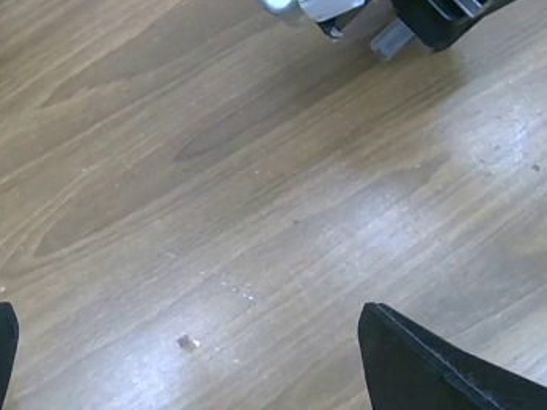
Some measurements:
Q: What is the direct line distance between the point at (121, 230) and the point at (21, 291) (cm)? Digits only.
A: 6.6
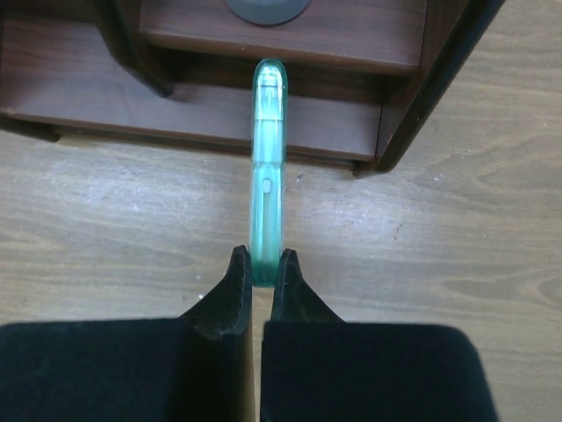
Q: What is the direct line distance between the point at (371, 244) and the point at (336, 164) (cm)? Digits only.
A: 5.0
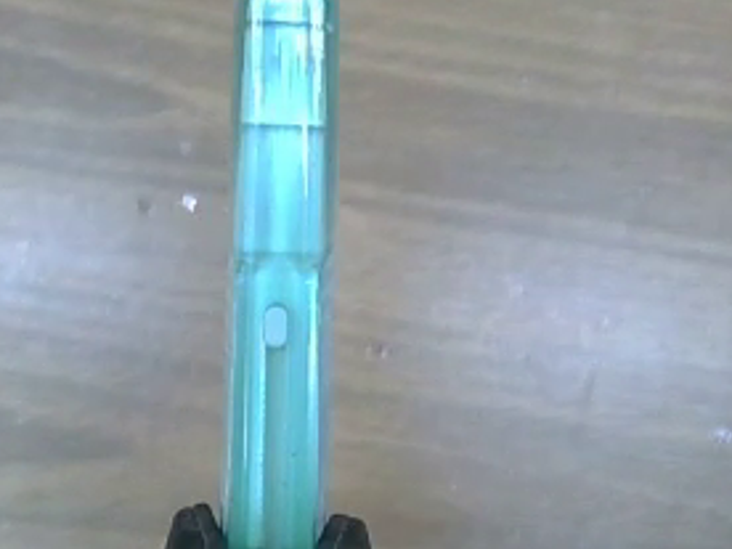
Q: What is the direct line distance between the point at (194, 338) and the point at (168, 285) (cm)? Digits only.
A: 1.2
